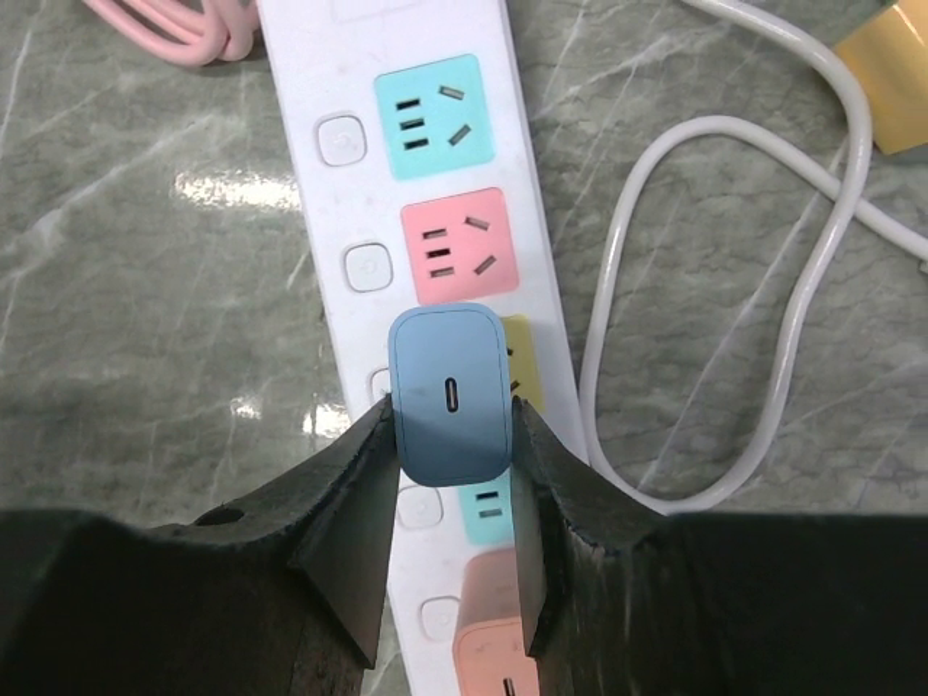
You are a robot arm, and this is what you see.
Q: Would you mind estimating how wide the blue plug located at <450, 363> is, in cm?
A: 2.7
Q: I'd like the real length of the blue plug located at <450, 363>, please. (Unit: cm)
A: 4.3
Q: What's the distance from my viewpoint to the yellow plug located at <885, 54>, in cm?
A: 17.0
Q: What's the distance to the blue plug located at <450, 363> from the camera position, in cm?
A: 13.1
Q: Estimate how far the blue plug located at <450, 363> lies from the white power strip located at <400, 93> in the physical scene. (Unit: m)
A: 0.099
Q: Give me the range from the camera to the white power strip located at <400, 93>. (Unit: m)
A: 0.181
